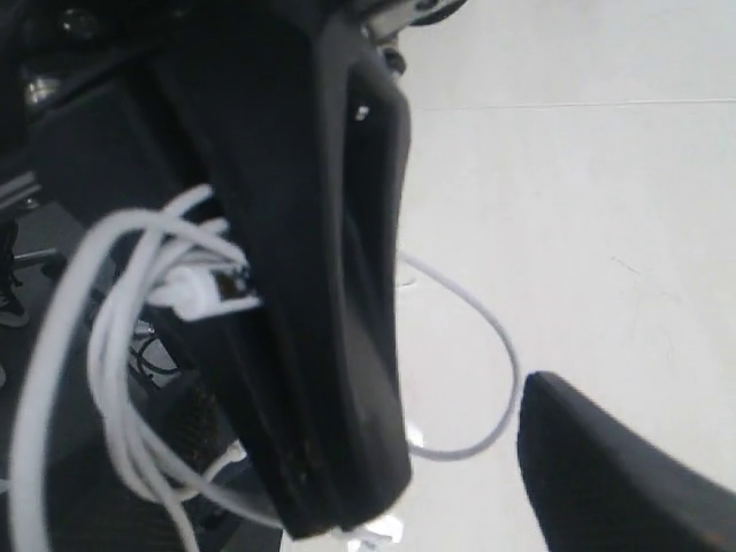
Between the spot at pixel (123,510) and the spot at pixel (473,370), the lens is nearest to the spot at pixel (123,510).
A straight line from the spot at pixel (123,510) to the spot at pixel (577,493) would be 6.9 centimeters long.
Seen from the camera, the spot at pixel (171,350) lies at a depth of 43.2 centimeters.
The estimated depth of the spot at pixel (577,493) from the camera is 9.3 centimeters.
